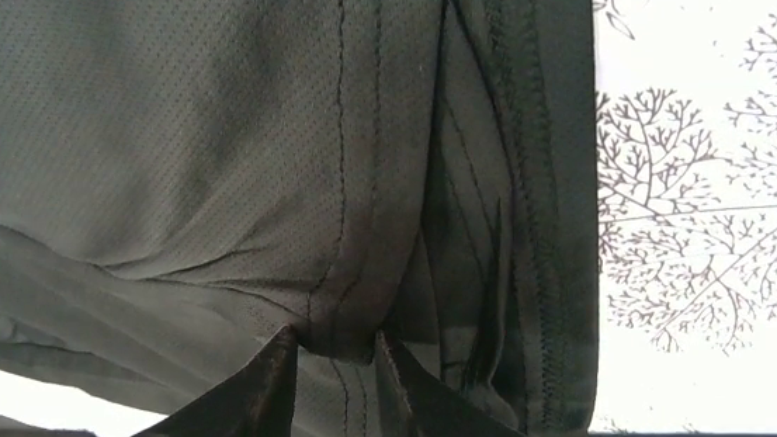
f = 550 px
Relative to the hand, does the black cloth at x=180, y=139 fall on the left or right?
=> left
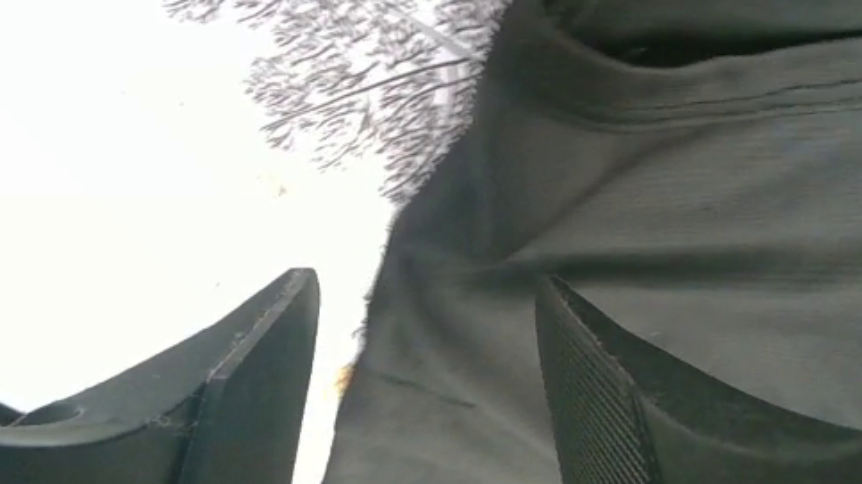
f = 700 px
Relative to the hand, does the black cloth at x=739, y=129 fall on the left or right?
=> right
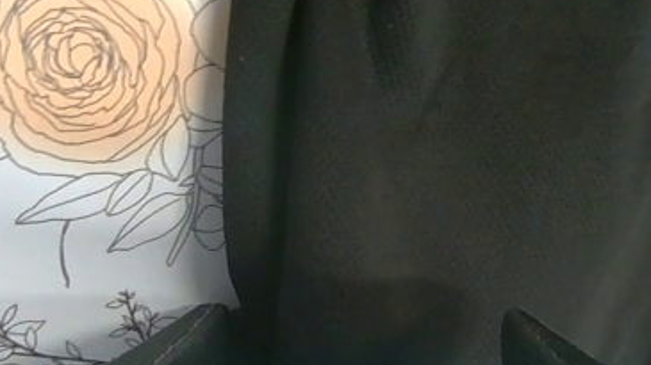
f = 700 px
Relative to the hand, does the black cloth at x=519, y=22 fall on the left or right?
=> right
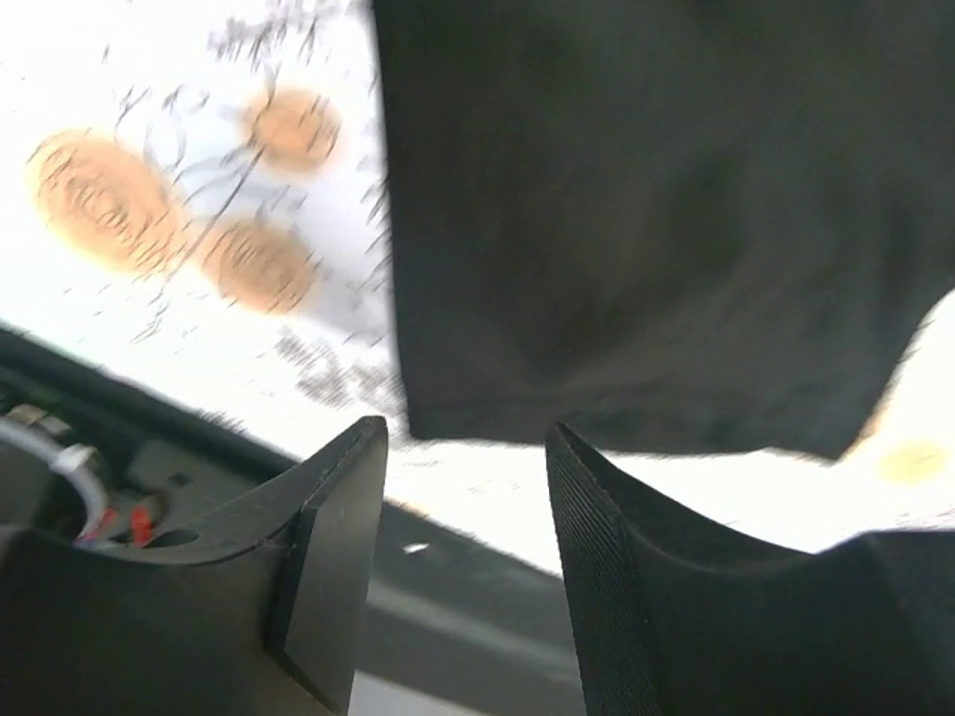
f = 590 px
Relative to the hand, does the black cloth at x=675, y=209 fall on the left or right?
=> right
